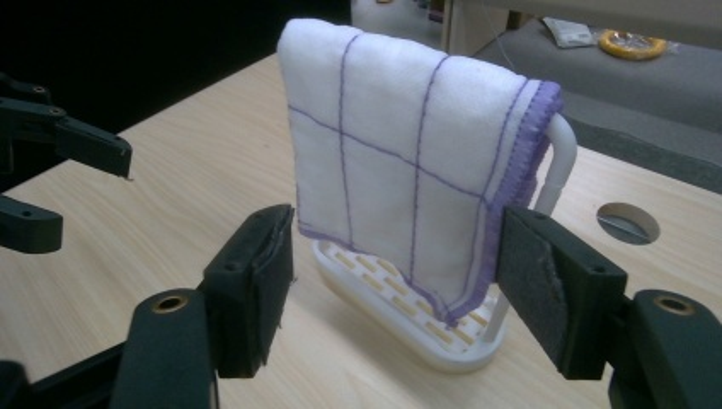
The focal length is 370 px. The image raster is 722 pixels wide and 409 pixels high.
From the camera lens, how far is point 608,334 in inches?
2.68

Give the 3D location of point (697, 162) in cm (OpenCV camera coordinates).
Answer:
(112.8, -13.9, 123.1)

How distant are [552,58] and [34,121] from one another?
2018 millimetres

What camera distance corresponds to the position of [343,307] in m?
0.29

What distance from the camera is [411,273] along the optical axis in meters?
0.21

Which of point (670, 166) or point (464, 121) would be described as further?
point (670, 166)

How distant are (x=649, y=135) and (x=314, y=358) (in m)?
1.57

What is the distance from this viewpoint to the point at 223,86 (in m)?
0.55

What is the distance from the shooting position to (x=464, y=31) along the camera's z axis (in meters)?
1.66

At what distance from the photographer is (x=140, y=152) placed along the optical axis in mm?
455

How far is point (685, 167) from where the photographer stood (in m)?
1.22

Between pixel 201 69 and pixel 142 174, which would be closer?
pixel 142 174

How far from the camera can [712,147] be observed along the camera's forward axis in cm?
127.5

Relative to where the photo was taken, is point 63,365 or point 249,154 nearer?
point 63,365

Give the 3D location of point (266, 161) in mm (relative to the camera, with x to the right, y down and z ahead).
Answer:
(-108, -50, 426)

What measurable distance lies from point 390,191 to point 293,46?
85 millimetres

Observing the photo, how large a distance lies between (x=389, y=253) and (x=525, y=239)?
130 mm
